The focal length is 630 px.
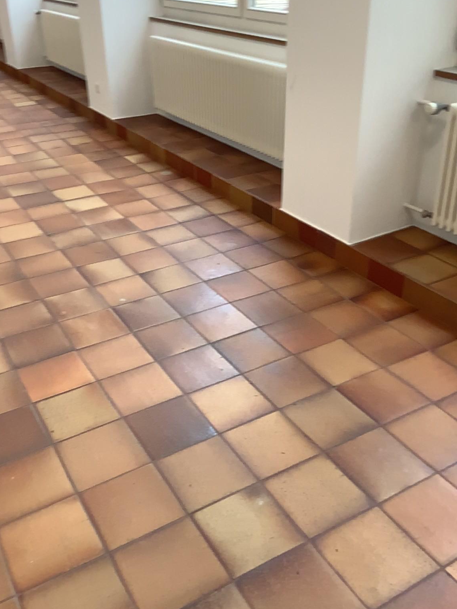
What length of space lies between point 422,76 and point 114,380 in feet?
6.80

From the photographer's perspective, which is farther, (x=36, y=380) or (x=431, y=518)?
(x=36, y=380)

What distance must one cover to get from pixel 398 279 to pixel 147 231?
1.49m

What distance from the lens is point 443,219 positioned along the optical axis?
10.2 feet

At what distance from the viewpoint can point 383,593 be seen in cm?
165

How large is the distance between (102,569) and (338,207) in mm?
2154

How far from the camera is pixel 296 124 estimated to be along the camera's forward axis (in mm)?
3204

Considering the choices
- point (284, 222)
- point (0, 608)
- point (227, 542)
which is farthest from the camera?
point (284, 222)

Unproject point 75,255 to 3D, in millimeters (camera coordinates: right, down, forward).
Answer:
(-833, -267, 3439)

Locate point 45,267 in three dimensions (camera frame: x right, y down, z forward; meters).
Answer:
(-0.96, -0.19, 3.31)

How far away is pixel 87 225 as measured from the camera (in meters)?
3.81

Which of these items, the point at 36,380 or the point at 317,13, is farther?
the point at 317,13

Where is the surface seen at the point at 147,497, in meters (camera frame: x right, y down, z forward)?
(-0.25, 0.58, 1.94)

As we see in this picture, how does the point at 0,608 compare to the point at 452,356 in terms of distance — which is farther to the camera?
the point at 452,356

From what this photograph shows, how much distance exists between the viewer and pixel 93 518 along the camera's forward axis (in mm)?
1864

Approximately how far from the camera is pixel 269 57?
4.15 meters

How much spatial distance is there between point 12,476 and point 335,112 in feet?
7.18

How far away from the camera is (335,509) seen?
1.89 metres

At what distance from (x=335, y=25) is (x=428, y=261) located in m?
1.20

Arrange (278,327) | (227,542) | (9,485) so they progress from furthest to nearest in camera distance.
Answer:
(278,327), (9,485), (227,542)

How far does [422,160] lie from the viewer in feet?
10.6

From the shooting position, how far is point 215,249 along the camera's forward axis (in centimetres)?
349

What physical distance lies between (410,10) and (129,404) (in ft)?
7.00
